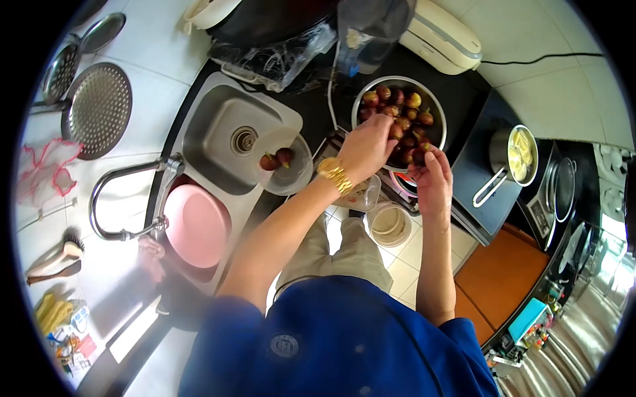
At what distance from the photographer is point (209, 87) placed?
470mm

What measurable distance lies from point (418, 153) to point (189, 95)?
67.7 cm

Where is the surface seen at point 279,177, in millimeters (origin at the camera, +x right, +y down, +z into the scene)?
(-131, -74, 529)

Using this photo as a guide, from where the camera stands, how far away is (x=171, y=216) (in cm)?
60.6

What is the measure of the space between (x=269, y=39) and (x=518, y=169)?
735 mm

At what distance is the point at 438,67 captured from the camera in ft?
1.394

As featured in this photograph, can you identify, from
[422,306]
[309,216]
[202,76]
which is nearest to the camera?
[309,216]

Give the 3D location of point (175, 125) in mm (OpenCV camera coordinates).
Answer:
(-506, -264, 490)

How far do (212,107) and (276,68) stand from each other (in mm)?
296

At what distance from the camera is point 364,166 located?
34.5cm

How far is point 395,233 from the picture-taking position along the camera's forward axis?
4.566ft

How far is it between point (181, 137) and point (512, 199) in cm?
115.2

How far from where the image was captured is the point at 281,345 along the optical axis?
195 millimetres

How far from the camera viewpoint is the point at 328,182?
1.113 ft

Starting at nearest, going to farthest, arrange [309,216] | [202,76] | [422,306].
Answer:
[309,216] < [422,306] < [202,76]

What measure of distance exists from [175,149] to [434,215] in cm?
76.4

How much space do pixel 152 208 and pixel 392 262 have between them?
1.574 metres

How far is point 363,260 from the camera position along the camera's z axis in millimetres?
617

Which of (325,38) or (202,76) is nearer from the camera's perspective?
(325,38)

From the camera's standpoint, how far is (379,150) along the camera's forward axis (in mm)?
342

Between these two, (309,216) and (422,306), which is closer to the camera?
(309,216)

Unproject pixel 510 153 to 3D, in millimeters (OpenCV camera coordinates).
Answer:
(487, -140, 369)
